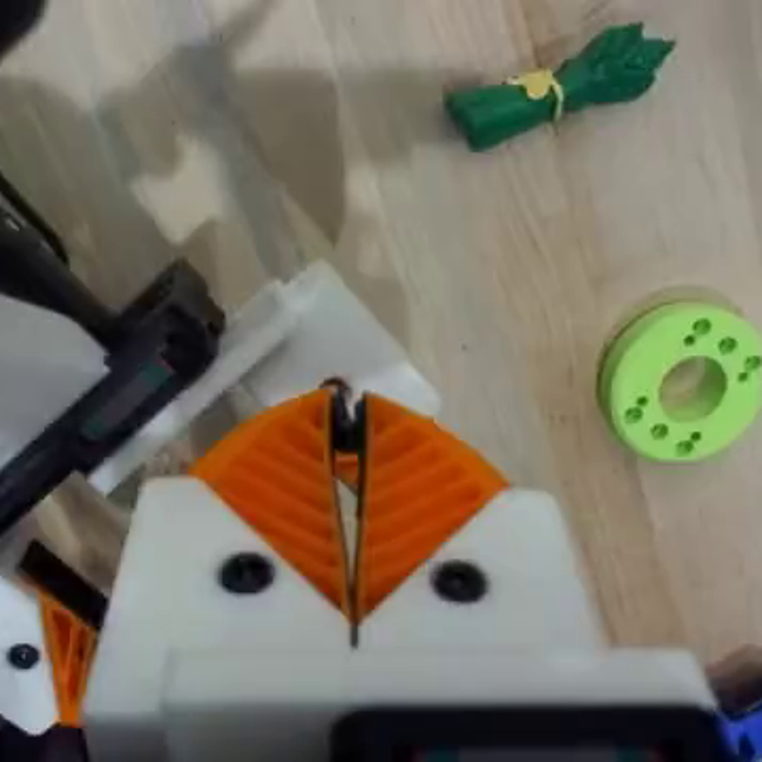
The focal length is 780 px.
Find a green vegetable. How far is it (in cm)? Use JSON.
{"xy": [604, 75], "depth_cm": 35.5}
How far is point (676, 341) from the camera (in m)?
0.403
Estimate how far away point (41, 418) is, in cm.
19.5
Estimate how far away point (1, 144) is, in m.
0.362
